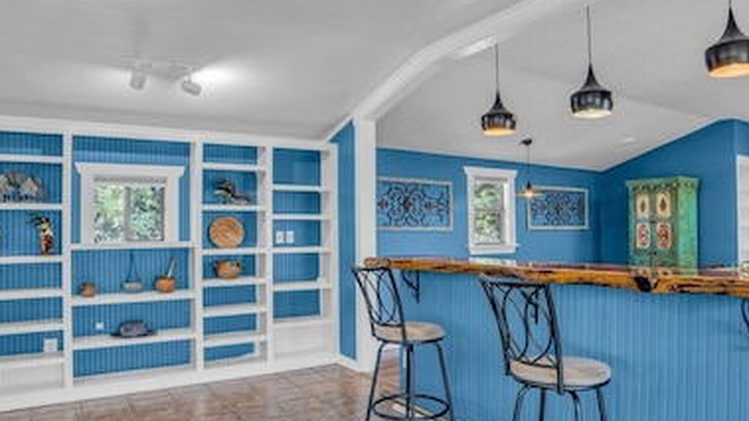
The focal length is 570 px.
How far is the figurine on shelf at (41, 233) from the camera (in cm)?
498.0
